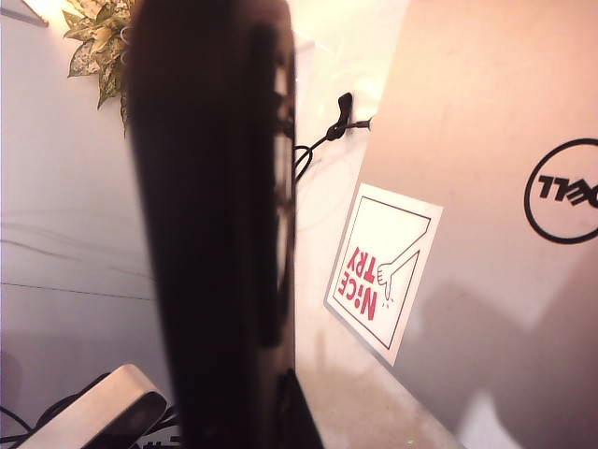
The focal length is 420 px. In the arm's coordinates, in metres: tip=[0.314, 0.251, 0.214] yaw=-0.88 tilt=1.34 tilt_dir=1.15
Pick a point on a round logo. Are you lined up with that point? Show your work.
Round logo: pixel (562, 189)
Where the gripper would land, going straight down: (574, 418)
Offset right in the image ≈ 0.021 m, ignoring height (the point only appears left of the landing spot because of the viewpoint)
Offset up in the image ≈ 0.077 m
Image right, in the arm's axes = (cos(yaw), sin(yaw)) = (cos(-0.88), sin(-0.88)) = (0.637, -0.771)
Image up, in the arm's axes = (-sin(yaw), cos(yaw)) = (0.771, 0.637)
Move = offset right × image right + offset up × image up = 0.021 × (0.637, -0.771) + 0.077 × (0.771, 0.637) = (0.073, 0.033) m
New position = tip + move = (0.314, 0.251) + (0.073, 0.033) = (0.387, 0.284) m
Length of the move = √(0.073² + 0.033²) = 0.080 m
Lined up (within 0.02 m)? 0.080 ≥ 0.02, so no
